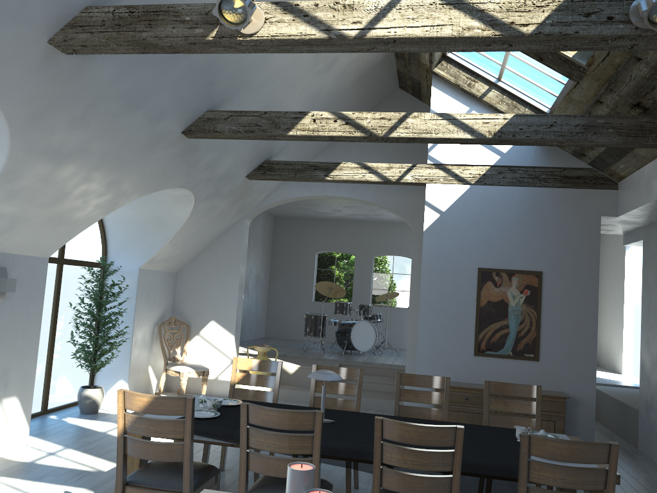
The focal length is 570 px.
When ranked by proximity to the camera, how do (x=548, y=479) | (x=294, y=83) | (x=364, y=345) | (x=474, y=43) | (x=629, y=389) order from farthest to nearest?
1. (x=364, y=345)
2. (x=629, y=389)
3. (x=294, y=83)
4. (x=474, y=43)
5. (x=548, y=479)

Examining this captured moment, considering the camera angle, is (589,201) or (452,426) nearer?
(452,426)

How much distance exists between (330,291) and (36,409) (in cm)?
572

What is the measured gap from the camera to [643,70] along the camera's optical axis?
437 cm

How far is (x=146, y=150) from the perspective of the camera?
5.40 meters

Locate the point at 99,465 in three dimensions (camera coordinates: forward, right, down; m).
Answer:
(5.02, -2.02, 1.93)

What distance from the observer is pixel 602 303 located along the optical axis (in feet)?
40.4

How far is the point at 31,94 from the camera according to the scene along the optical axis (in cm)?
388

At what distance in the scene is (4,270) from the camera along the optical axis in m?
5.24

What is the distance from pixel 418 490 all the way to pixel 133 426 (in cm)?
163

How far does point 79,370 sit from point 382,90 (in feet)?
18.3

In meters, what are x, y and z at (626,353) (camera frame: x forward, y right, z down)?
(10.87, 5.70, 2.04)

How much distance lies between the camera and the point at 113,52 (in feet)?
12.1

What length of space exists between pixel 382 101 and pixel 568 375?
4.59m

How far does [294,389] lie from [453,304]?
122 inches

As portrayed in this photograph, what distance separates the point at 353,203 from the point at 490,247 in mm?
4675

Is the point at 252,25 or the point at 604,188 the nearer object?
the point at 252,25

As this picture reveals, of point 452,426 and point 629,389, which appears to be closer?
point 452,426

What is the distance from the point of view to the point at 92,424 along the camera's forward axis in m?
6.39

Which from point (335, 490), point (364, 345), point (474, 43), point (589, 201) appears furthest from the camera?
point (364, 345)

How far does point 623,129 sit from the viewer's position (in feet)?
15.9

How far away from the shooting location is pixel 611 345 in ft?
38.0

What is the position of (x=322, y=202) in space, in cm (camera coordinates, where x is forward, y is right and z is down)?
(1130, -12, -87)
